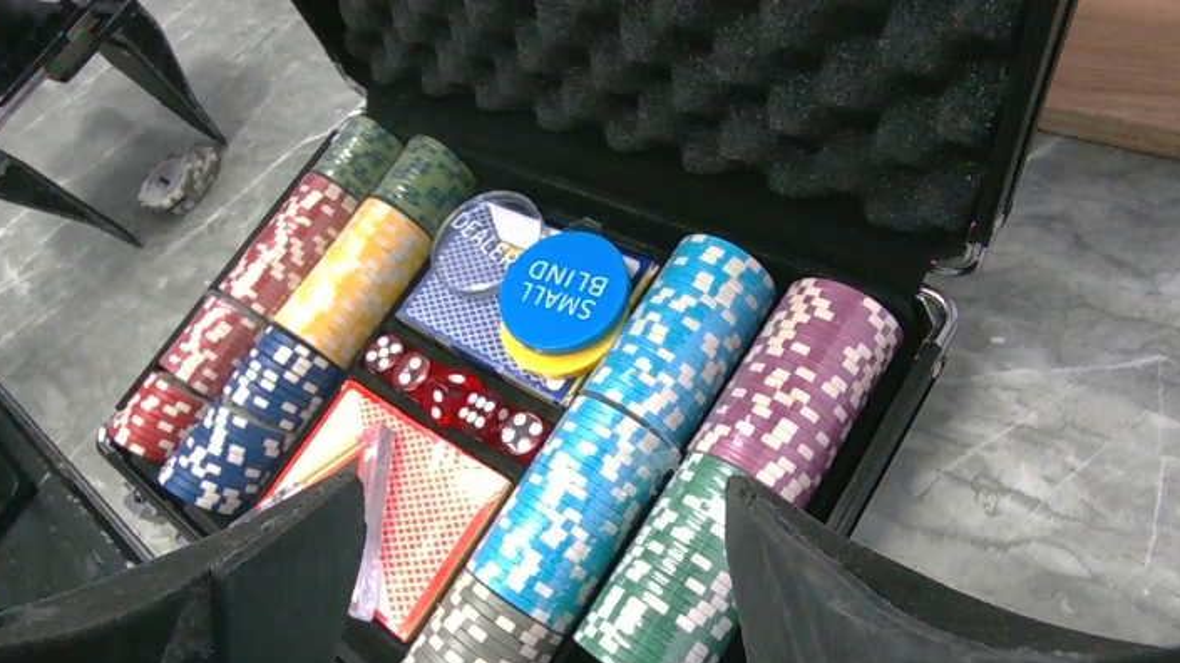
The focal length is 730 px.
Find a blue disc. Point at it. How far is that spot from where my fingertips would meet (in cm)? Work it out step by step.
Where the fingertips would meet: pixel (540, 490), depth ≈ 14.9 cm
Blue disc: pixel (563, 297), depth ≈ 26.5 cm
Forward = object depth - fingertip depth = 26.5 - 14.9 = 11.6 cm
Right of the fingertips ≈ 0.4 cm
Down from the fingertips ≈ -5.6 cm
Total distance = √(forward² + right² + down²) = √(11.6² + 0.4² + (-5.6)²) = 12.9 cm
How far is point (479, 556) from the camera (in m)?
0.23
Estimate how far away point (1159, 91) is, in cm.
25.1
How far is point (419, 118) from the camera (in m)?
0.33
